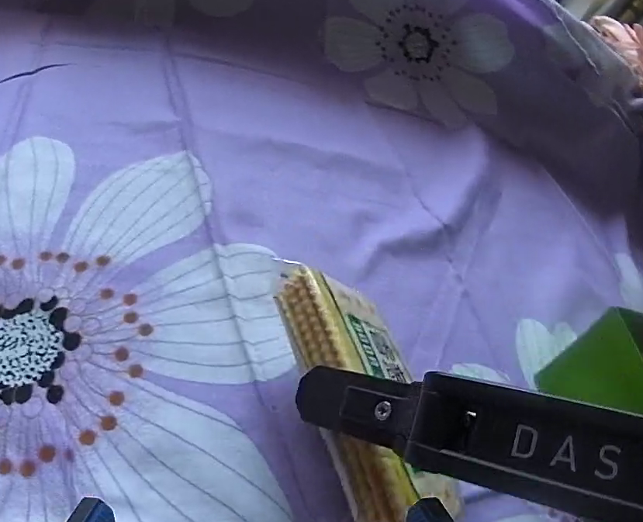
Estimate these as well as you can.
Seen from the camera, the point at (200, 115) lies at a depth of 295 mm.
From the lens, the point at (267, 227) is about 246 mm away.
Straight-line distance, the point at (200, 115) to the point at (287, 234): 111 mm.
